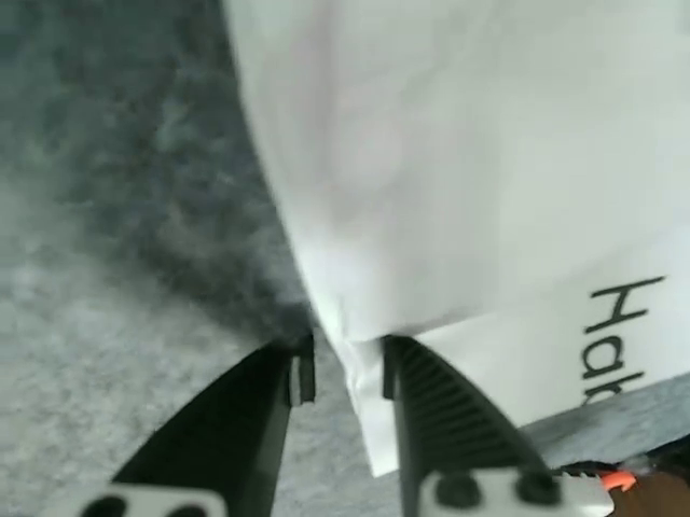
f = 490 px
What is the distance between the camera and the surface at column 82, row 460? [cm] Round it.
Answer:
It's 12 centimeters away.
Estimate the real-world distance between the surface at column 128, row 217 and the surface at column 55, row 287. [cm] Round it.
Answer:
roughly 2 centimeters
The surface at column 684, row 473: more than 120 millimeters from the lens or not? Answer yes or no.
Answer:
yes
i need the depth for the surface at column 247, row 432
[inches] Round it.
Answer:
The depth is 4 inches.
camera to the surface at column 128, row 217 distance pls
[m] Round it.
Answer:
Estimated at 0.08 meters.
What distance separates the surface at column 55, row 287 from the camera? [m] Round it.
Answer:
0.08 meters from the camera.
